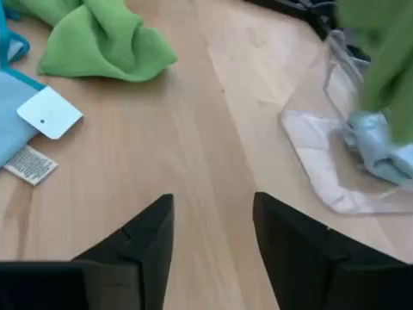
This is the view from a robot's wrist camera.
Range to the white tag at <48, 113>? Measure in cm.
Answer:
20.7
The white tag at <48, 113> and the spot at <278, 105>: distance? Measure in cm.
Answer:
27.5
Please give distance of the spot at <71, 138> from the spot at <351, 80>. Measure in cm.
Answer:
24.6
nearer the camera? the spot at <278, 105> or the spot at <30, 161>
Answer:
spot at <30, 161>
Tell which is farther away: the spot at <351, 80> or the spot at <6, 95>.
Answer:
spot at <351, 80>
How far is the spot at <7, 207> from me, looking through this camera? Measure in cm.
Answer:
16.8
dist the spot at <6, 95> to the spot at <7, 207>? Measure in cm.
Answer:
9.0
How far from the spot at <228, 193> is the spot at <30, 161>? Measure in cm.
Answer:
16.0
